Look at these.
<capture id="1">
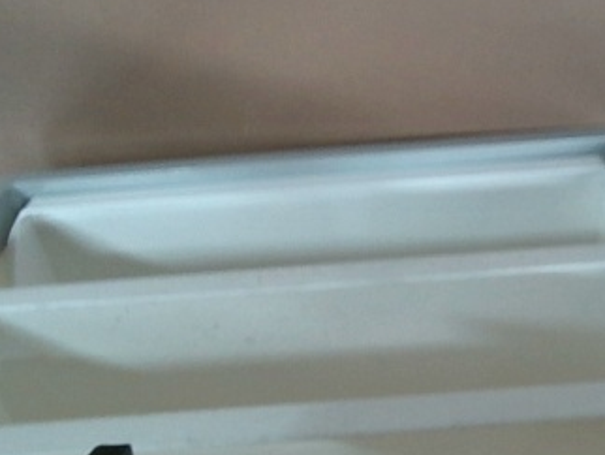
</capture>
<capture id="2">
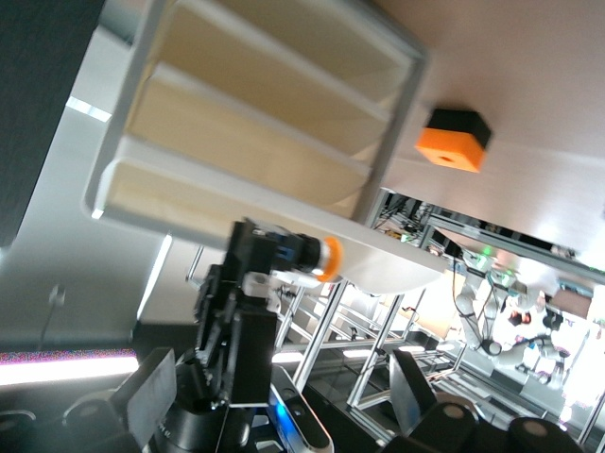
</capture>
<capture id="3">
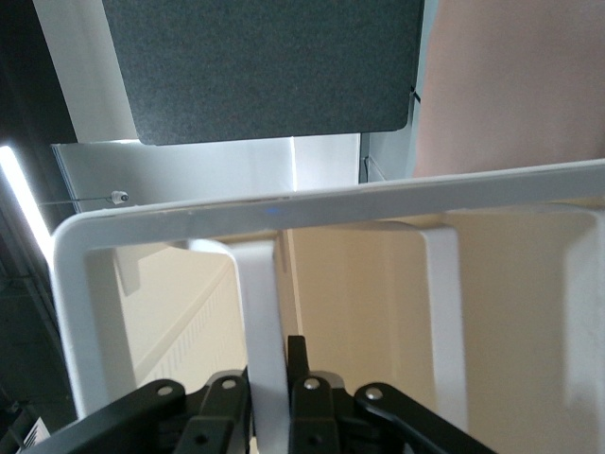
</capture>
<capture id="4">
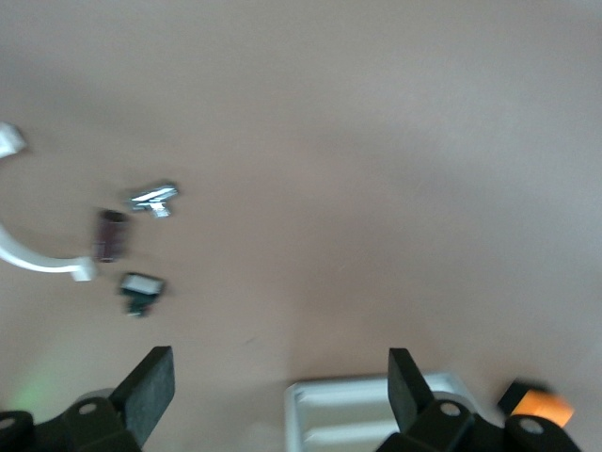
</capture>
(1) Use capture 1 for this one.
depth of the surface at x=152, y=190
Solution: The picture puts the surface at x=152, y=190 at a depth of 32.3 cm.
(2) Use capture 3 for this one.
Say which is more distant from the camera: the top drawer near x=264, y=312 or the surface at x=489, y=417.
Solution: Depth comparison of the top drawer near x=264, y=312 and the surface at x=489, y=417: the farther is the surface at x=489, y=417.
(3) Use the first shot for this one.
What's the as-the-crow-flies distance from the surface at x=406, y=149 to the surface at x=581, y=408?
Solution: The distance from the surface at x=406, y=149 to the surface at x=581, y=408 is 15.0 cm.
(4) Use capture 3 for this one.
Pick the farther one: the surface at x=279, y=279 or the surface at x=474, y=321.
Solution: Between the surface at x=279, y=279 and the surface at x=474, y=321, the greater distance from the camera belongs to the surface at x=474, y=321.
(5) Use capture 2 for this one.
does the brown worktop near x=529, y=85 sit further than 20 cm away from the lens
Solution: Yes
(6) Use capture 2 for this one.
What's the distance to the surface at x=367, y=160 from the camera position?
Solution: The z-distance from the camera to the surface at x=367, y=160 is 44.0 cm.
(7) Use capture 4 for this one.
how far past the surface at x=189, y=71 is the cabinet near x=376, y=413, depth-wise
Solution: The depth of the cabinet near x=376, y=413 exceeds that of the surface at x=189, y=71 by 21.0 cm.
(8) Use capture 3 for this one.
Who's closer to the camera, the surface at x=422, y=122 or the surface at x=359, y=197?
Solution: Out of the surface at x=422, y=122 and the surface at x=359, y=197, closest to the camera is the surface at x=359, y=197.
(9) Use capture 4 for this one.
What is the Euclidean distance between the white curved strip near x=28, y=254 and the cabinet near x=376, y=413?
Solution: The direct distance between the white curved strip near x=28, y=254 and the cabinet near x=376, y=413 works out to 56.6 cm.
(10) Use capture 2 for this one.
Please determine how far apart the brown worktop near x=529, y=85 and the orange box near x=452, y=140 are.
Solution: The real-world distance between the brown worktop near x=529, y=85 and the orange box near x=452, y=140 is approximately 13.7 cm.
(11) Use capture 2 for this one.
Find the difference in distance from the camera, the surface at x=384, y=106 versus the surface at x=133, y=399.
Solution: How much farther the surface at x=384, y=106 is than the surface at x=133, y=399 from the camera: 32.0 cm.
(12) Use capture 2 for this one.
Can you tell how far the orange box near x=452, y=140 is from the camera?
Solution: The camera is separated from the orange box near x=452, y=140 by 52.7 cm.
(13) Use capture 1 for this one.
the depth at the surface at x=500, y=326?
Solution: In camera coordinates, the surface at x=500, y=326 has a depth of 25.2 cm.
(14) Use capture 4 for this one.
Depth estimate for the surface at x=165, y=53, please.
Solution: The surface at x=165, y=53 is at a depth of 38.6 cm.
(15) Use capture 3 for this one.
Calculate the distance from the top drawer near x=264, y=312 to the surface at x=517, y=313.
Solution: Going straight from the top drawer near x=264, y=312 to the surface at x=517, y=313 covers 12.8 cm.
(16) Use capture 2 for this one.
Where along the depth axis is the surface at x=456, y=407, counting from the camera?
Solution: The distance from the camera to the surface at x=456, y=407 is 10.5 cm.
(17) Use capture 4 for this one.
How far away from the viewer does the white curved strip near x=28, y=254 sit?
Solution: The camera sees the white curved strip near x=28, y=254 at a depth of 46.1 cm.
